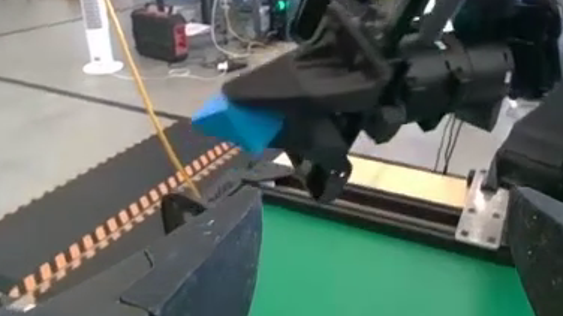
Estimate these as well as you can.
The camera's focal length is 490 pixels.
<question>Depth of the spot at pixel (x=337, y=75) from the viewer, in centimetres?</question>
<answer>25.4</answer>
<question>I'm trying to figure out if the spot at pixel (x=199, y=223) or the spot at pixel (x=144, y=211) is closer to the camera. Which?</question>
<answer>spot at pixel (x=199, y=223)</answer>
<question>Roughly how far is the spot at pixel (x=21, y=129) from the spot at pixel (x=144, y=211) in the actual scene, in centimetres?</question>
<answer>139.1</answer>
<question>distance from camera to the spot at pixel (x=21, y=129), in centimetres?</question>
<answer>314.5</answer>
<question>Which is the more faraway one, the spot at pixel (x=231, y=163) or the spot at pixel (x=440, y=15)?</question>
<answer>spot at pixel (x=231, y=163)</answer>
